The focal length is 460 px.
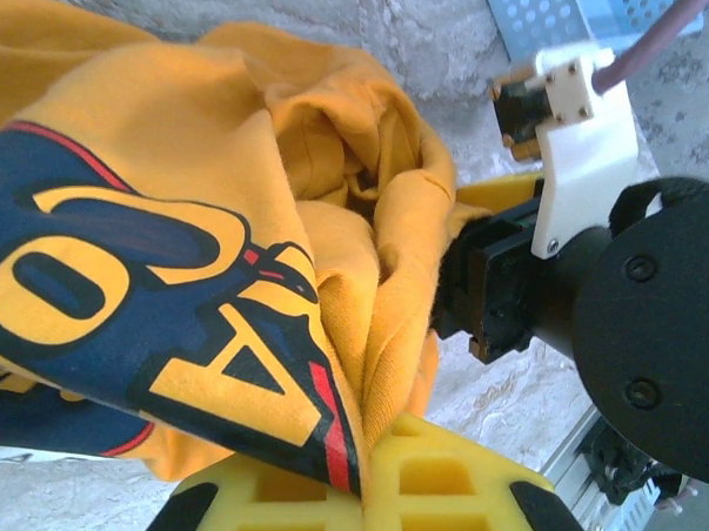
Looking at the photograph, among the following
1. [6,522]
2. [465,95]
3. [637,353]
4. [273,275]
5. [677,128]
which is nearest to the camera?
[273,275]

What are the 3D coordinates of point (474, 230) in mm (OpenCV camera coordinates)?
(50, -14, 191)

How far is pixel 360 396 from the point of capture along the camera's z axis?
0.264 feet

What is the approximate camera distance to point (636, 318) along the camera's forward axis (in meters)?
0.106

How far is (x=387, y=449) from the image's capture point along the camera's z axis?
0.073 m

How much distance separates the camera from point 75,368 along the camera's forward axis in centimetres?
6.1

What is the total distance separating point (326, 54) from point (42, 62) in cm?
14.4

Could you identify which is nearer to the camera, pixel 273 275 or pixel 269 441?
pixel 269 441

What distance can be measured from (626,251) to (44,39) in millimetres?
274

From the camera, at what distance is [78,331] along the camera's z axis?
6.4 centimetres

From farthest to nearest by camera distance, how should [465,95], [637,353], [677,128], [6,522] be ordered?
[677,128] > [465,95] > [6,522] > [637,353]

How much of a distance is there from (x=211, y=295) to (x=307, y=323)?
1.6 centimetres

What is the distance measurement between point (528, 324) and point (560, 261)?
3.5 centimetres

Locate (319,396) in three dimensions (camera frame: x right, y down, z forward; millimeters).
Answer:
(-5, 19, 67)

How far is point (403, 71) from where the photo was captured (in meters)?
0.378

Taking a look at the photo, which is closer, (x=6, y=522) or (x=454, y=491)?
(x=454, y=491)

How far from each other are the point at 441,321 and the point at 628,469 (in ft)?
1.128

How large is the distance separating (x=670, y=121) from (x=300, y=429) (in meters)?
0.729

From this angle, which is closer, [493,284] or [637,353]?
[637,353]

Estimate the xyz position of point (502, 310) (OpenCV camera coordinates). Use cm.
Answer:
(6.2, 1.9, 19.4)

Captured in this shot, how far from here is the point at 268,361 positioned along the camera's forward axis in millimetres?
68

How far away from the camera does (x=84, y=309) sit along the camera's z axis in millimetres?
66

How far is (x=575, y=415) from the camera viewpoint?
425 millimetres
